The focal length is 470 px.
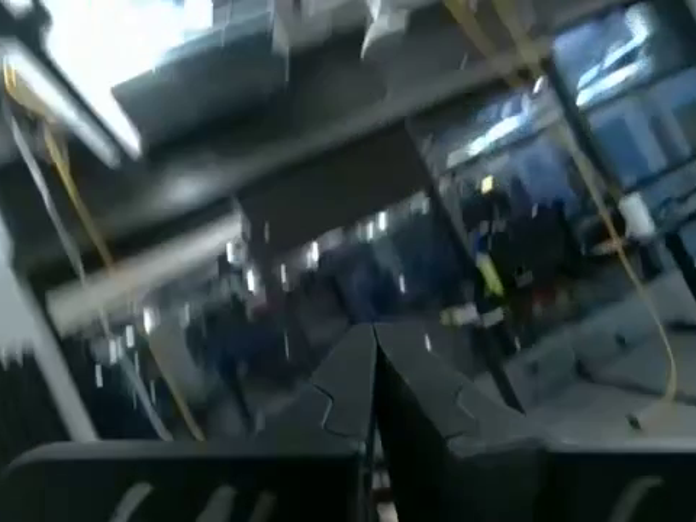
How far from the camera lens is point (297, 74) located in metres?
3.569

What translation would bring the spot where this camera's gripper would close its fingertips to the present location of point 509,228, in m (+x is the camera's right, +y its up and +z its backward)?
(0.803, 0.183, -2.274)

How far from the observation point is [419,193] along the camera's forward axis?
12.255 feet

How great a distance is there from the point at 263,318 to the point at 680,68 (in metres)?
3.909

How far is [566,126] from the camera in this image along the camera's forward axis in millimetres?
3823

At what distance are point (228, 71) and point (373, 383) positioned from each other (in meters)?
3.427

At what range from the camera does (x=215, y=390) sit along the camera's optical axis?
3.503m

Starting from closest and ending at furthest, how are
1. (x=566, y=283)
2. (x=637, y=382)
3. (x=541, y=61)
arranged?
(x=566, y=283), (x=637, y=382), (x=541, y=61)

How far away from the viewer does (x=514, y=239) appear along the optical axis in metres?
2.385

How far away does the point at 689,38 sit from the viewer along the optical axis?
3856 mm

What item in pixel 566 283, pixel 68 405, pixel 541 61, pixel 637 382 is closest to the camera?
pixel 566 283

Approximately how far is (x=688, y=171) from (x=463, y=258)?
1.950 meters

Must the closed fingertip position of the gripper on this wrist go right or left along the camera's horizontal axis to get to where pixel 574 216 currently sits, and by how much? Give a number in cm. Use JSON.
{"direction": "right", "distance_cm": 119.1}

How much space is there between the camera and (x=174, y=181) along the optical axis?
3476 mm

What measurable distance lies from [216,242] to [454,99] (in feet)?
7.153

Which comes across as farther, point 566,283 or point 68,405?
point 68,405

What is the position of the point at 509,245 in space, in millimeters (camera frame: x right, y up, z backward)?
(809, 77, -2382)

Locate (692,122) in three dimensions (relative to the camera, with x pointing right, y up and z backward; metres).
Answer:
(2.780, 1.120, -3.851)

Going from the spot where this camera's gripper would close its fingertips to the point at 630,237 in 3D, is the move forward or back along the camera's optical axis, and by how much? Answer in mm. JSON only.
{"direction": "forward", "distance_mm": 2545}

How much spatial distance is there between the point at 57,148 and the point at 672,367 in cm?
421.4

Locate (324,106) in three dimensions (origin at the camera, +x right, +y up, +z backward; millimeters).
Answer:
(-186, 1191, -3612)

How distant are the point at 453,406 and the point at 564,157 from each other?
422.4cm

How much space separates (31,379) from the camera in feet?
10.075

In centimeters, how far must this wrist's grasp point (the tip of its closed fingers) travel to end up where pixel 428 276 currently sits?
368.3

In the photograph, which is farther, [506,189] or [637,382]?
[506,189]

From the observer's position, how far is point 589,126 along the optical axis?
381.2cm

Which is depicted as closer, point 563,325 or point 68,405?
point 68,405
